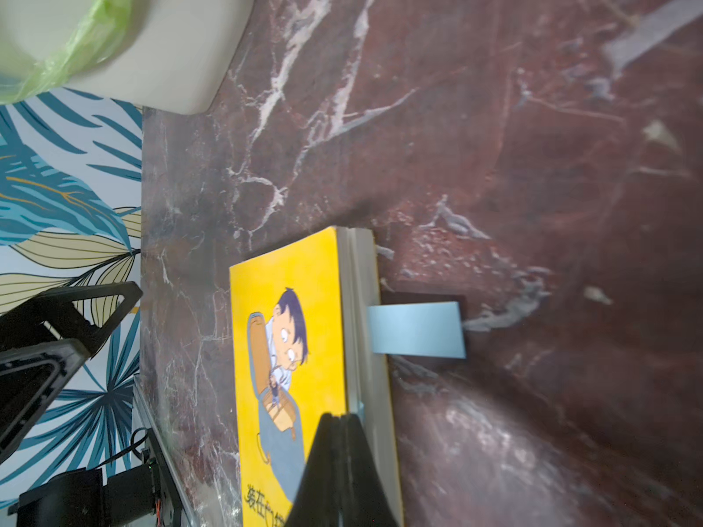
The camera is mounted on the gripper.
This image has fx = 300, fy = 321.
> Find which of pixel (x=200, y=240) and the blue sticky note at pixel (x=417, y=329) lies farther from the camera. Reply in plain English.
Pixel (x=200, y=240), by depth.
> I want to know how far pixel (x=404, y=67) is from the camera. Roughly is fine. Reply in plain English.
Roughly 130 millimeters from the viewpoint.
> Give me the range from the camera to pixel (x=53, y=26). Roughly is fine. Reply in plain English.
Maybe 188 millimeters.
> Range to pixel (x=559, y=411)? Roughly is fine. Reply in plain English.
Pixel (x=559, y=411) sits about 92 millimeters away.
> Depth to pixel (x=365, y=52), please. Roughly is fine. Reply in plain English.
Somewhere near 146 millimeters.
> What is the depth value of pixel (x=338, y=120)? Roughly is fine. Reply in plain English.
The depth is 160 millimeters.
> Guess how far pixel (x=122, y=155) is from the lens. Roughly is fine. Reply in plain English.
It's roughly 621 millimeters from the lens.
